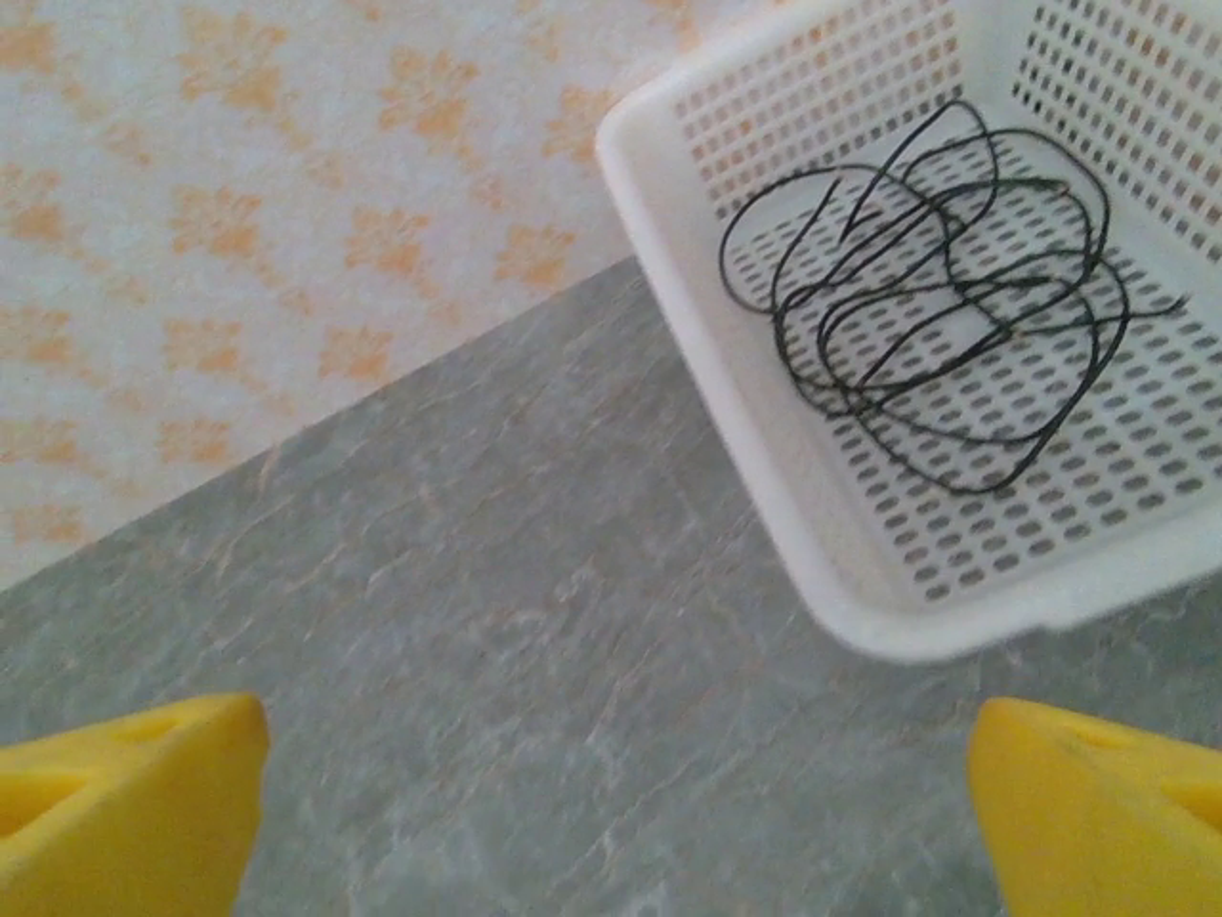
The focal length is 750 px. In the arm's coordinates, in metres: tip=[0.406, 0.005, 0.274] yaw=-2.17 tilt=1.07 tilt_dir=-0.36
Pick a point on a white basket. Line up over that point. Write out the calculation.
White basket: pixel (913, 572)
Going straight down, the gripper lands at: (879, 864)
Gap right in the picture ~ 0.036 m
Gap up in the picture ~ 0.114 m
Picture right, in the arm's axes = (cos(yaw), sin(yaw)) = (cos(-2.17), sin(-2.17)) = (-0.564, -0.826)
Picture up, in the arm's axes = (-sin(yaw), cos(yaw)) = (0.826, -0.564)
Move = gap right * picture right + gap up * picture up = 0.036 * (-0.564, -0.826) + 0.114 * (0.826, -0.564) = (0.074, -0.094) m
Goal = tip + move = (0.406, 0.005) + (0.074, -0.094) = (0.480, -0.089) m
Length of the move = sqrt(0.074**2 + (-0.094)**2) = 0.120 m
Lined up already (within 0.02 m)? 0.120 >= 0.02, so no
